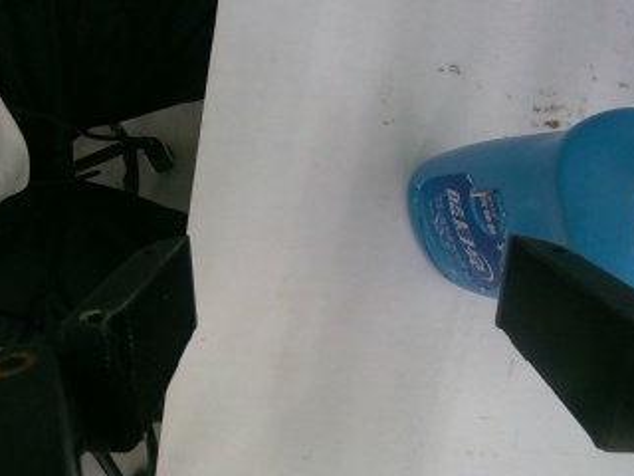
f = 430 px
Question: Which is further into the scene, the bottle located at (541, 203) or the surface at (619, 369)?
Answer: the bottle located at (541, 203)

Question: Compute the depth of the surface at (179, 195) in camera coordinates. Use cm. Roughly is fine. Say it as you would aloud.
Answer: ninety-two centimetres

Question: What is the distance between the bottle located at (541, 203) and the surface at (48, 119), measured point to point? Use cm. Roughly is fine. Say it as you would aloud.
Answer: thirty-nine centimetres

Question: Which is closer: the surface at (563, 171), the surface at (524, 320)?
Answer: the surface at (524, 320)

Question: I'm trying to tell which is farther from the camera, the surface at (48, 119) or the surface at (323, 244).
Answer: the surface at (48, 119)

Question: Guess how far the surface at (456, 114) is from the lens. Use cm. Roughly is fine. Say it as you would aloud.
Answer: thirty centimetres

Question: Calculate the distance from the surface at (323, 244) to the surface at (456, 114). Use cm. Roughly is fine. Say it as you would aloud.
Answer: thirteen centimetres

